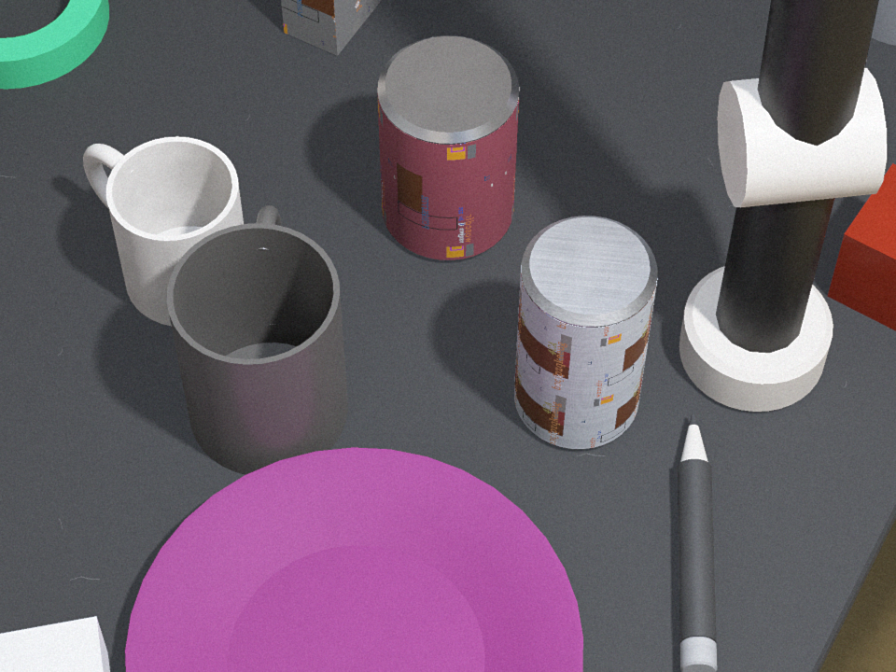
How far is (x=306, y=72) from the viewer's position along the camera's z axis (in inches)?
47.92

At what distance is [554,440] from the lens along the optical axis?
3.490 feet

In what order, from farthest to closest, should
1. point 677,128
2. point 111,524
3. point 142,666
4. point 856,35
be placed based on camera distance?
point 677,128, point 111,524, point 142,666, point 856,35

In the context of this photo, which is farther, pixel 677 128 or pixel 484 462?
pixel 677 128

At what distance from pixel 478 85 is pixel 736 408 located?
217 millimetres

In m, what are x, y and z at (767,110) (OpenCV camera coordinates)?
(0.144, -0.102, 0.925)

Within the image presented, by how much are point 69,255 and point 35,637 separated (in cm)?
25.8

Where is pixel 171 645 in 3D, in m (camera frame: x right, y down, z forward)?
(-0.134, 0.150, 0.993)

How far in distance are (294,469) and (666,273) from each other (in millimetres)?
243

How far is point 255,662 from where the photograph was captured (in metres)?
0.999

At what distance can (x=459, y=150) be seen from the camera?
1.056 meters

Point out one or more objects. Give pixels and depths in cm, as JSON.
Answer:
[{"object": "mug", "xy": [253, 317], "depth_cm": 108.3}]

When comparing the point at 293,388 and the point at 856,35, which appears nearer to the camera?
the point at 856,35

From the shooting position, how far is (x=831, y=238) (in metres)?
1.149

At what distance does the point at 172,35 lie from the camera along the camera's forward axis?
1233mm

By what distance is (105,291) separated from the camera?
112.8 cm

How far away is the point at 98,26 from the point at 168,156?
6.43 inches

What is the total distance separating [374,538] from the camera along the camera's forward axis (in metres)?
1.036
